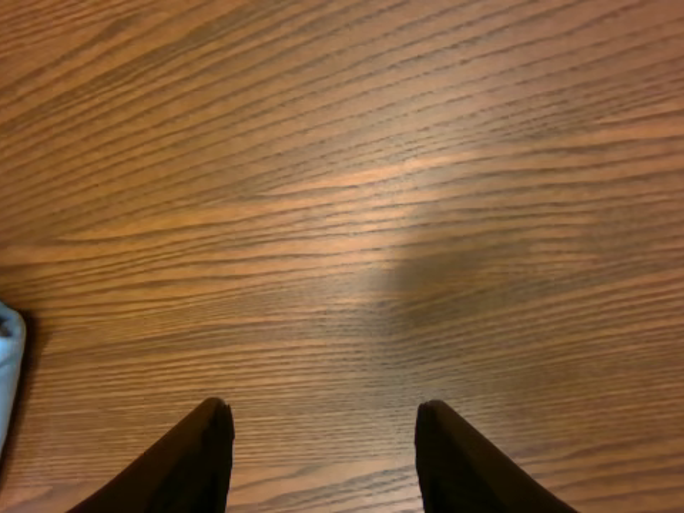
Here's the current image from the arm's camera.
Is pixel (x=418, y=26) at less than 0.12 m from the camera?
No
I'd like the distance from the camera to pixel (x=565, y=204). Report lengths in m.
0.239 m
need distance pixel (x=489, y=429) to pixel (x=217, y=140)
Report lengths in m.
0.223 m
From this vantage point, how far off is pixel (x=217, y=140) in m?
0.265 m
